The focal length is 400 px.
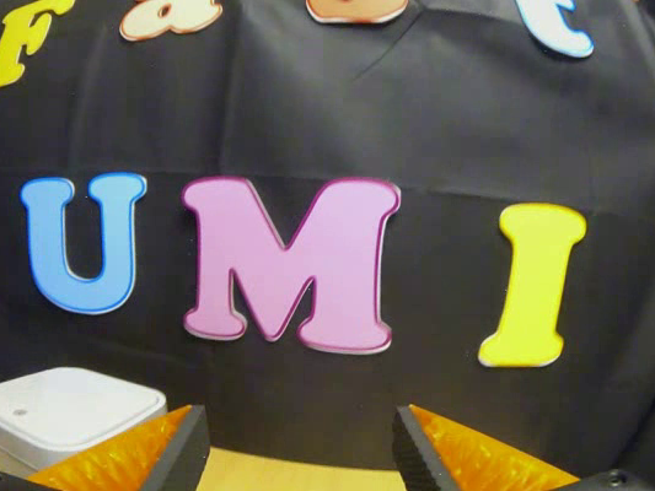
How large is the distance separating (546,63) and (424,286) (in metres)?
0.509

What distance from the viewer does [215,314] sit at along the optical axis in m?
0.594

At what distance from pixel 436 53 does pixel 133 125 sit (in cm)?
54.8

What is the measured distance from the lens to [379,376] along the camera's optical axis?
0.580 m

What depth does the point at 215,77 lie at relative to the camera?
601mm

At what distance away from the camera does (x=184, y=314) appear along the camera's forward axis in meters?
0.605

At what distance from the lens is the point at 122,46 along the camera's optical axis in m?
0.625

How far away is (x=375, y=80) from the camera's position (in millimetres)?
577

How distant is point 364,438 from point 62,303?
0.640 m

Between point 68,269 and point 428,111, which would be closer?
point 428,111

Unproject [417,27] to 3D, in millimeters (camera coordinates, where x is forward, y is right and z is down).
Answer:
(574, 166, -431)

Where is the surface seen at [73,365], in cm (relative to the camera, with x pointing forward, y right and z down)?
(65.2, -52.3, 28.1)

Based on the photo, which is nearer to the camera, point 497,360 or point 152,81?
point 497,360

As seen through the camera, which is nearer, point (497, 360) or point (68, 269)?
point (497, 360)

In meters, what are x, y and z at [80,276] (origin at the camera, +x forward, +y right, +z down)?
(0.624, -0.457, 0.063)

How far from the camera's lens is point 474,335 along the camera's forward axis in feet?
1.836

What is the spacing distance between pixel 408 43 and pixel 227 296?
22.19 inches

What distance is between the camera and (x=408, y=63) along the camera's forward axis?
574 millimetres

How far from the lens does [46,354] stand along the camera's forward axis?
659 mm

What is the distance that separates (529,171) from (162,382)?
29.49 inches

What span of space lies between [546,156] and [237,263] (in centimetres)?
53.0
